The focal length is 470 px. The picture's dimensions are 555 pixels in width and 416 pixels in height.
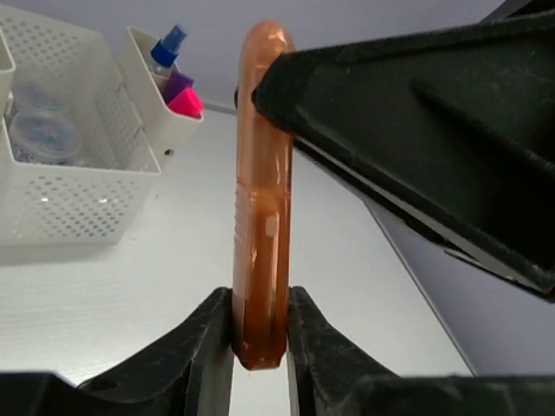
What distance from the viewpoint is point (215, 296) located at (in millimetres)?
130

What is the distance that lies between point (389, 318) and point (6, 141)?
0.503 meters

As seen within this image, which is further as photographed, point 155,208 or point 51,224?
point 155,208

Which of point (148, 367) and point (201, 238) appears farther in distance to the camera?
point (201, 238)

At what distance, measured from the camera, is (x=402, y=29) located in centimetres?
83.0

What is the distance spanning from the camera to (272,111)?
0.099 meters

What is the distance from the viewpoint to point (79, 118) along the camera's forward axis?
500 millimetres

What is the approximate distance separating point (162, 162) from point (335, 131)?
37.4cm

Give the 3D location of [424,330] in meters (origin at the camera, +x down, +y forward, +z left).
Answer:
(0.180, 0.669, -0.215)

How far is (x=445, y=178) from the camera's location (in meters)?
0.105

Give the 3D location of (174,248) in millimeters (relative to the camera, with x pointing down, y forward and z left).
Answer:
(44, 495, 109)

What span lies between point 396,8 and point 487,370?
60.1 cm

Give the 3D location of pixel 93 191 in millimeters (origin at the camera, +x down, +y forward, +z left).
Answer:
(-13, 382, 150)

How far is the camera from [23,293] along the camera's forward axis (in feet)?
1.209

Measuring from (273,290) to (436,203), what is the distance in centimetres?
4.3

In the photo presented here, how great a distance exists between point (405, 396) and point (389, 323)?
0.632 meters

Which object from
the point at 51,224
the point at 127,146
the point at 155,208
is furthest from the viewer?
the point at 155,208

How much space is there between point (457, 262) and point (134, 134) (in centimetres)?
56.5

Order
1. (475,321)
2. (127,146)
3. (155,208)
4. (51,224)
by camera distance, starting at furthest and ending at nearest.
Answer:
(475,321)
(155,208)
(127,146)
(51,224)

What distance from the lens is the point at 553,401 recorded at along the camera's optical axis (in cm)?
3.3

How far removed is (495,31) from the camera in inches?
4.00

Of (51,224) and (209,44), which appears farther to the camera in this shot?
(209,44)

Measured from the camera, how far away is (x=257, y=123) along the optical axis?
0.107 metres
